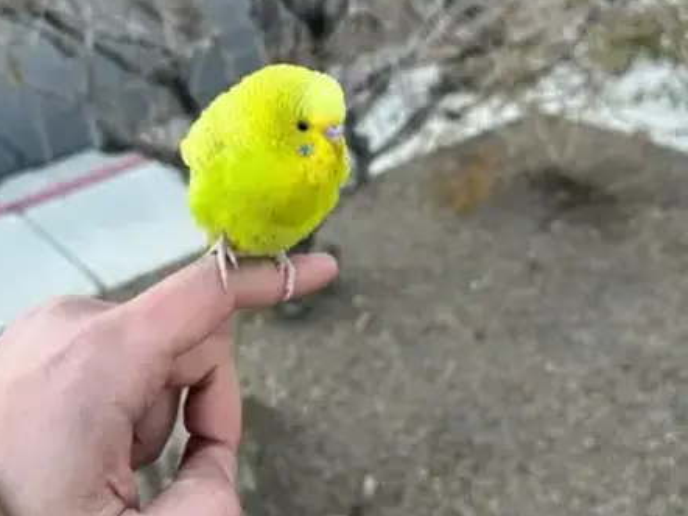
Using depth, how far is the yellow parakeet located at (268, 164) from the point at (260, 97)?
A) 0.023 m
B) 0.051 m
A) 0.023 m
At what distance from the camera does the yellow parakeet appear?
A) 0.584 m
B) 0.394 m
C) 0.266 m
A) 0.584 m
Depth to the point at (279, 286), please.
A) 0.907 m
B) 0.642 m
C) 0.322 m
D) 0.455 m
B) 0.642 m
